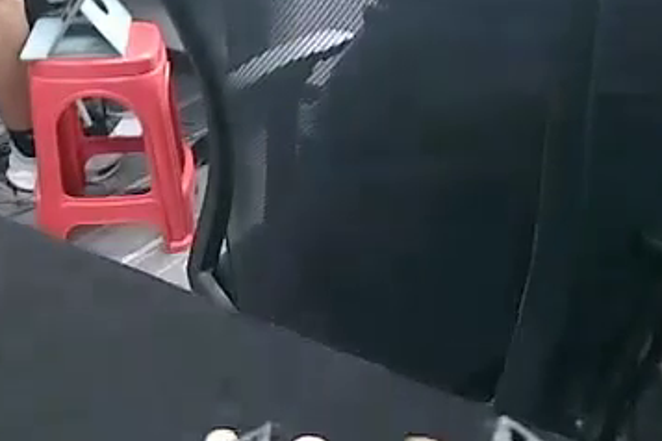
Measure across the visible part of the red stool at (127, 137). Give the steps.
True size ≈ 25.9 cm
Edge pixels: (36, 143), (181, 135)
Size in pixels = sqrt((181 - 36)^2 + (143 - 135)^2) = 145 px
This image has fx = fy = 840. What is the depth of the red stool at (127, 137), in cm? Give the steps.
Depth = focal length * true size / size in pixels = 840 * 25.9 / 145 = 150.0 cm
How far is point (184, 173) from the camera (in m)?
1.63
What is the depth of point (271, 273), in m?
0.80
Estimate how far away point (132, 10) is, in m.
1.71
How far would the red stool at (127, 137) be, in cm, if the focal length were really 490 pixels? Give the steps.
Depth = focal length * true size / size in pixels = 490 * 25.9 / 145 = 87.5 cm
